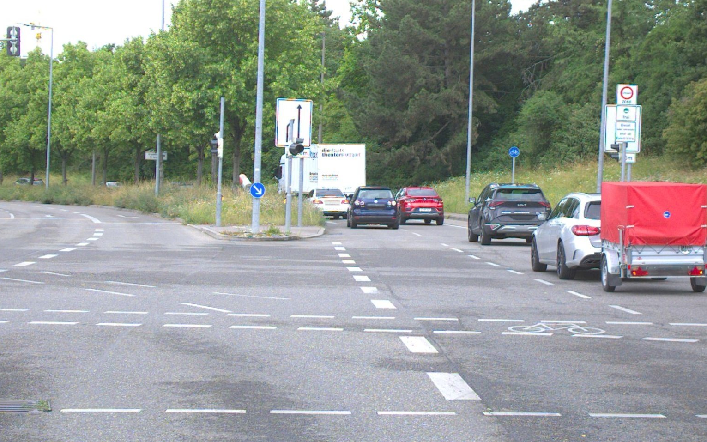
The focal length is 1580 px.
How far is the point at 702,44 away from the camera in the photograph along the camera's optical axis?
75967 mm

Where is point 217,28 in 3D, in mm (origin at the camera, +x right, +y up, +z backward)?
(-5412, 7606, -62758)

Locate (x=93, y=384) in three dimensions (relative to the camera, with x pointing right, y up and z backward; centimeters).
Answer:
(-190, -119, -1156)

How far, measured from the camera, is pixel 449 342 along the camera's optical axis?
49.3ft

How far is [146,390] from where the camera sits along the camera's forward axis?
37.1 feet

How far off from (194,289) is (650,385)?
37.5ft

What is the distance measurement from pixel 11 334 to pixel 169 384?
402 cm

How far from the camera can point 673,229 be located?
72.7 feet

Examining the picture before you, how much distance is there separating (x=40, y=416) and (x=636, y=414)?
3.91 metres

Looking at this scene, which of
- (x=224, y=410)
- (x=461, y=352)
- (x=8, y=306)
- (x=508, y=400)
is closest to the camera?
(x=224, y=410)

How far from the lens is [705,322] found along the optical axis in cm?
1819

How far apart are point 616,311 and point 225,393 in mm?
9527

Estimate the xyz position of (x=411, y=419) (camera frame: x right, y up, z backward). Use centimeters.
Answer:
(37, -126, -1015)

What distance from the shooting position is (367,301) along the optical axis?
20.7 meters

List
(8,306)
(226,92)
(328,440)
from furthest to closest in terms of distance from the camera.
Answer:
(226,92) → (8,306) → (328,440)

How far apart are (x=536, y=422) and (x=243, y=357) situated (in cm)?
383

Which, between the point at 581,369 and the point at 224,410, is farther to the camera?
the point at 581,369

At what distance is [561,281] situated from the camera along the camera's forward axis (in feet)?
86.7

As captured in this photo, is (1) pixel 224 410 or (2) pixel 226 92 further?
(2) pixel 226 92

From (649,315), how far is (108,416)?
10.3 m

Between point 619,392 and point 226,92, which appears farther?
point 226,92

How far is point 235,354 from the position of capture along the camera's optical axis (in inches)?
540

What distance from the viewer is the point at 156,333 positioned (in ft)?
50.8
